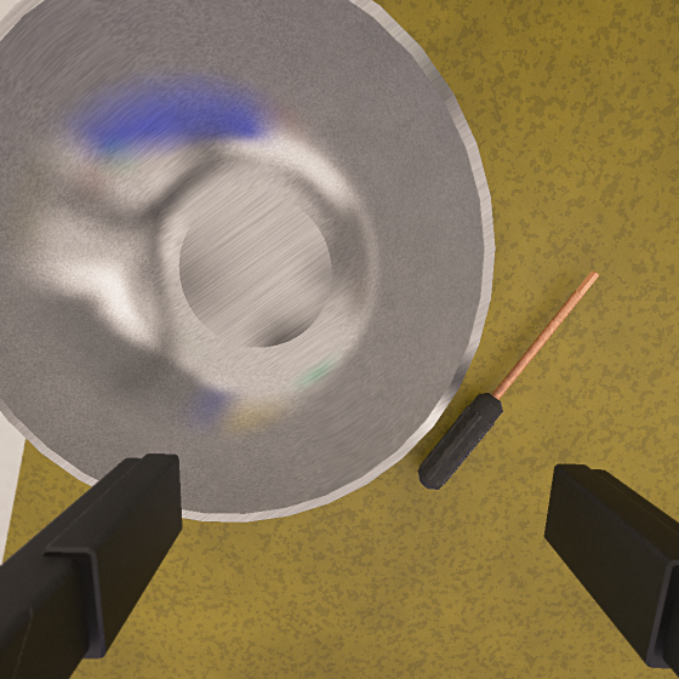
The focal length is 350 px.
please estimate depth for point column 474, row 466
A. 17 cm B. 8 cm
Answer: A
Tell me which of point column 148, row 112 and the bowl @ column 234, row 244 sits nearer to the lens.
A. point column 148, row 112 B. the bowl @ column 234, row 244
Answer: A
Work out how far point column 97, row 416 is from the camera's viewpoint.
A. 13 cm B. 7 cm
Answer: A
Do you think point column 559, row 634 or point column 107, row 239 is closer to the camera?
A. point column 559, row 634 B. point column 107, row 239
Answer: B
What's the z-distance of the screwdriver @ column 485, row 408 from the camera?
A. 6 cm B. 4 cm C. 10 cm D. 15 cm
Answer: D
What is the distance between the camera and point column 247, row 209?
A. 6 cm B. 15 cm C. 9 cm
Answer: B
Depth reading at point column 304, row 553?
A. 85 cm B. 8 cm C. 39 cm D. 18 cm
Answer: D
